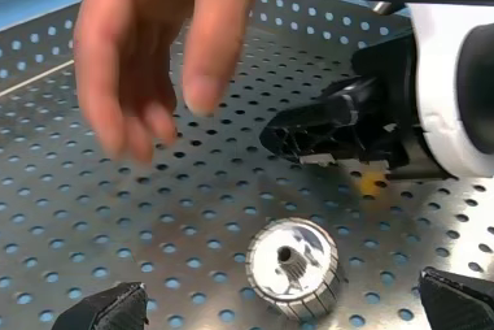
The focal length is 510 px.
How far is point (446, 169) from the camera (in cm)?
20.9
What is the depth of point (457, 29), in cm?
18.5
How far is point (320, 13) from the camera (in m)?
0.386
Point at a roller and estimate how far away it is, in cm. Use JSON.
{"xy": [294, 269], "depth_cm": 21.6}
